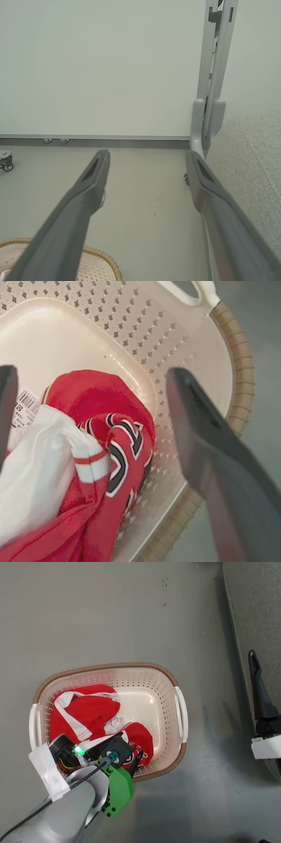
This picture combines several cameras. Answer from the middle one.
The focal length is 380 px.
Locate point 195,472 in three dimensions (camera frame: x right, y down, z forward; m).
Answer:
(0.012, 0.011, 0.092)

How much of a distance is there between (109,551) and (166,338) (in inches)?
6.46

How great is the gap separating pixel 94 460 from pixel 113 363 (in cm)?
13.7

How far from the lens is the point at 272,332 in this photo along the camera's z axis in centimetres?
41.8

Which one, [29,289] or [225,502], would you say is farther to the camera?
[29,289]

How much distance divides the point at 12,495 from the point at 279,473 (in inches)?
10.58

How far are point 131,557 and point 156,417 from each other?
0.492 feet

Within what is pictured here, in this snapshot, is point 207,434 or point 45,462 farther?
point 45,462

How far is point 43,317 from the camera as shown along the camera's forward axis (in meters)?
0.357

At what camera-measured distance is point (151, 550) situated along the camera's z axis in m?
0.225

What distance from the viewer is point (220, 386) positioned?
271 mm

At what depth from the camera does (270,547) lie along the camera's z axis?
6.8 cm

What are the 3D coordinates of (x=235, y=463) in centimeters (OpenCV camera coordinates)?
(1.9, 0.8, 8.0)

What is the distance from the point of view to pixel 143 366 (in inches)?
14.16

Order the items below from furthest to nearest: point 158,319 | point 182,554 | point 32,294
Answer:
point 182,554, point 32,294, point 158,319

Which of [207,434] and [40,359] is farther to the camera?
[40,359]

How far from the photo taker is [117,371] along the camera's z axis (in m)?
0.366

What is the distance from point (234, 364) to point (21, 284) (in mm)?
189

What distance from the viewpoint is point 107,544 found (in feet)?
0.831

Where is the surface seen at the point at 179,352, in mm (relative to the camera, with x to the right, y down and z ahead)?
(31, -55, 305)

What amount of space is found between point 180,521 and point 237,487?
15.5 cm

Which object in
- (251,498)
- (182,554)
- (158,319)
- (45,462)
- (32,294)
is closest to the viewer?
(251,498)

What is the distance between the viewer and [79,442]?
25.9 centimetres
